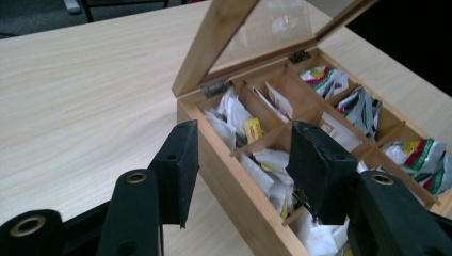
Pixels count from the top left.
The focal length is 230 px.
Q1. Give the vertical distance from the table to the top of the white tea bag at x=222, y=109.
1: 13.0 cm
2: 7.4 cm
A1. 2

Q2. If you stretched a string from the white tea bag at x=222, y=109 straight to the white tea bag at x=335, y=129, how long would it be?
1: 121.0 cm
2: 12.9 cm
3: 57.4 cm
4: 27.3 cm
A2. 2

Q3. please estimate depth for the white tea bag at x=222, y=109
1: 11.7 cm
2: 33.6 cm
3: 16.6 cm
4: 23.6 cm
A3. 4

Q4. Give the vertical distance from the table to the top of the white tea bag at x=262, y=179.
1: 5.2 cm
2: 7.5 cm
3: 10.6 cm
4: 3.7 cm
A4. 2

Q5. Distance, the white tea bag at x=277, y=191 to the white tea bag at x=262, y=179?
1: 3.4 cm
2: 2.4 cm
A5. 2

